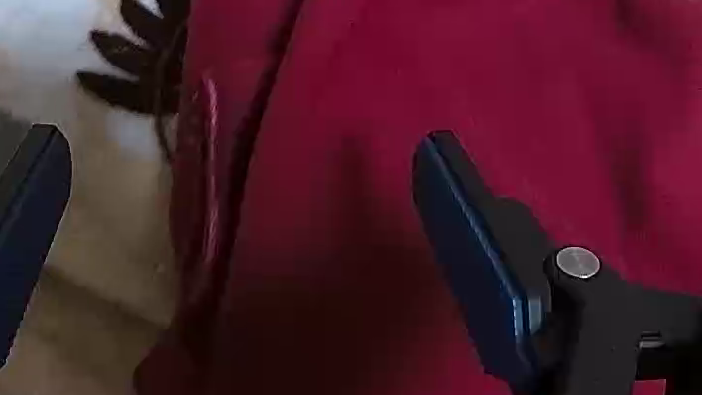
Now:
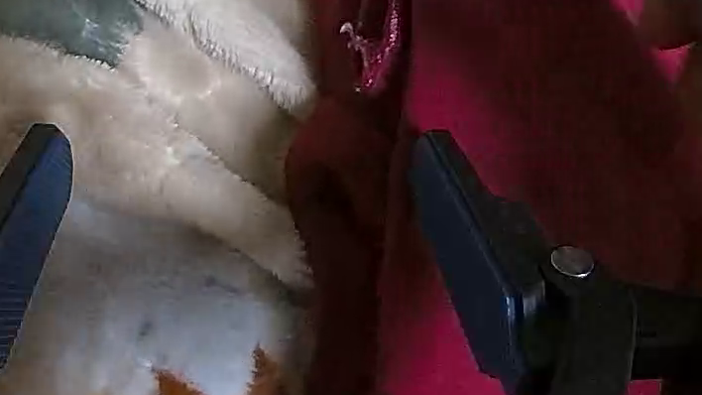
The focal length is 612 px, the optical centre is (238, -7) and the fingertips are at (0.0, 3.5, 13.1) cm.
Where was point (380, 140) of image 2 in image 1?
[195, 359]
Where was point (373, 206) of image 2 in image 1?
out of view
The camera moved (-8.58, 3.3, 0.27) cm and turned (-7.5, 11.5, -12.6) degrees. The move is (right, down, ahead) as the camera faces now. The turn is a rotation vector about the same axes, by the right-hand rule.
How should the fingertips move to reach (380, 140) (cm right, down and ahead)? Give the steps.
Match in image 1: (195, 359)
Lens distortion: noticeable, but triangulation still works here
With the camera's turn undone = (195, 359) rotated by (7.5, -11.5, 12.6) degrees = (6, 241)
Parallax in x = 6 - 380 = -374 px
Pixels from centre = 6 - 238 = -232 px
Depth = (focal length * move right - pixels from centre * move ahead) / parallax = (612 * (-8.58) - (-232) * 0.27) / (-374) = (-5250.96 - (-62.64)) / (-374) = -5188.32 / (-374) = 13.9 cm
Right of the camera ~ 3.4 cm
Down from the camera ~ 3.5 cm
From the fingertips = (right, down, depth) - fingertips = (3.4, 3.5, 13.9) - (0.0, 3.5, 13.1) = (3.4, 0.0, 0.8) cm
Between the fingers? maybe
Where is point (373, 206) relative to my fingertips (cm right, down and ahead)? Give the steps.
Match in image 1: out of view, so can't triangulate
Depth ~ 12.4 cm
Right of the camera ~ 2.9 cm
Down from the camera ~ 4.6 cm
From the fingertips = (right, down, depth) - fingertips = (2.9, 4.6, 12.4) - (0.0, 3.5, 13.1) = (2.9, 1.1, -0.7) cm
Between the fingers? maybe
